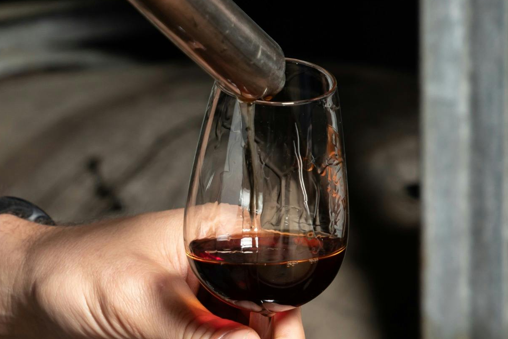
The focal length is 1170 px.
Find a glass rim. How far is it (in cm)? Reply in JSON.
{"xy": [299, 101], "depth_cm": 43.8}
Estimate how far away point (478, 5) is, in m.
0.696
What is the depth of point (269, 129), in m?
0.441
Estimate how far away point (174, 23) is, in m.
0.363
